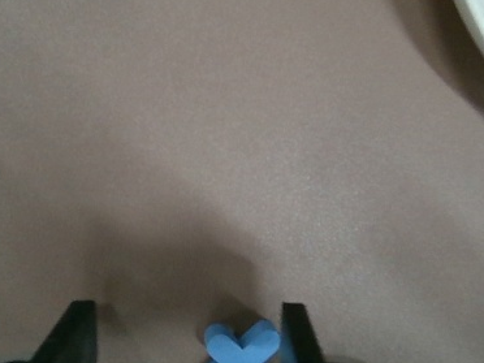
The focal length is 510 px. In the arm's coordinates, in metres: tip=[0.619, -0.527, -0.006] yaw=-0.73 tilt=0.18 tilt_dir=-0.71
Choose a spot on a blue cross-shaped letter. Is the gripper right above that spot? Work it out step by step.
Blue cross-shaped letter: pixel (242, 362)
Spot straight below the gripper: (186, 343)
Gap right in the image ≈ 0.017 m
Gap up in the image ≈ -0.005 m
Image right, in the arm's axes = (cos(yaw), sin(yaw)) = (cos(-0.73), sin(-0.73)) = (0.745, -0.667)
Image up, in the arm's axes = (-sin(yaw), cos(yaw)) = (0.667, 0.745)
Move = gap right × image right + gap up × image up = 0.017 × (0.745, -0.667) + (-0.005) × (0.667, 0.745) = (0.009, -0.015) m
New position = tip + move = (0.619, -0.527) + (0.009, -0.015) = (0.628, -0.542) m
Length of the move = √(0.009² + (-0.015)²) = 0.017 m
Lined up (within 0.02 m)? 0.017 < 0.02, so yes
